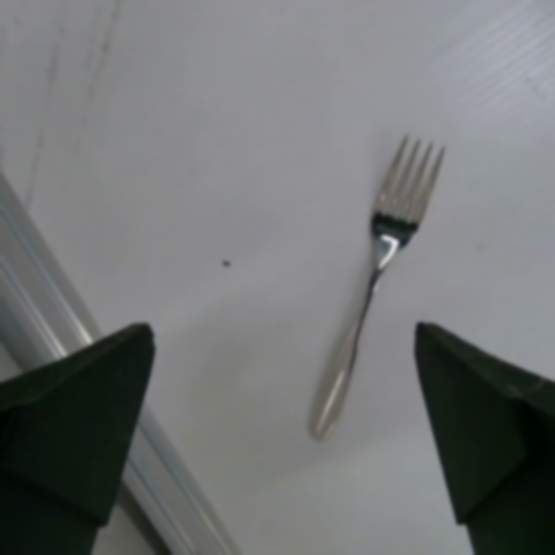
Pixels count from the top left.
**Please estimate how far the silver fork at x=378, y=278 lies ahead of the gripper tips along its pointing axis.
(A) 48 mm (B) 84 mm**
B

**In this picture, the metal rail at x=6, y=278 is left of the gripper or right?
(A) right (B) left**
B

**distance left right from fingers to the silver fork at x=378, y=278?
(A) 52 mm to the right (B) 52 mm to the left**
A

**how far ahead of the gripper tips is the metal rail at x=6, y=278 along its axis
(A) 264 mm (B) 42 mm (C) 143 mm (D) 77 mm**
C

